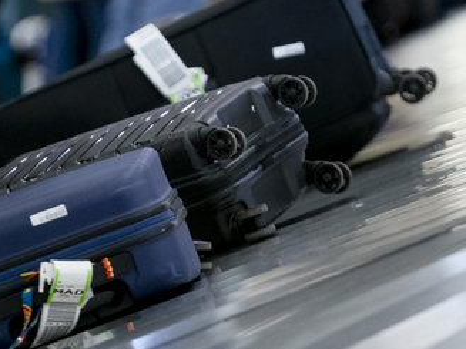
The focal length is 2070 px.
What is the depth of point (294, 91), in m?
3.403
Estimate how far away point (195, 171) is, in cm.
326.1
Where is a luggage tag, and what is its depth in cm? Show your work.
Location: (164, 66)
Opposite edges: (133, 33), (197, 96)
Apparent size = √((197 - 133)² + (96 - 33)²) = 90 px
Actual size ≈ 15.8 cm
Depth = focal length × actual size / apparent size = 2070 × 15.8 / 90 = 363.4 cm
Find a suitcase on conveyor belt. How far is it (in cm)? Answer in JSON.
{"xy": [230, 56], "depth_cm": 368.6}
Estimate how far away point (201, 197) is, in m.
3.276
